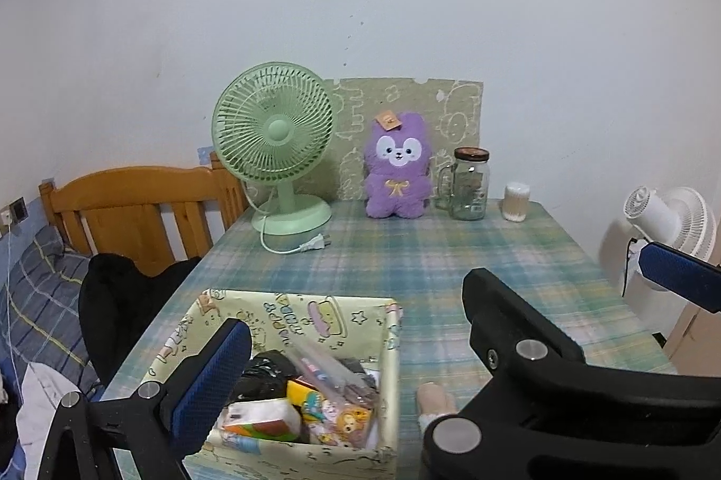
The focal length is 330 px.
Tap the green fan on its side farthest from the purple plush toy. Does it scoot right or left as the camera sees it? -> Right.
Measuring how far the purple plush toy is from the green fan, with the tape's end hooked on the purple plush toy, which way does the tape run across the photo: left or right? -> Left.
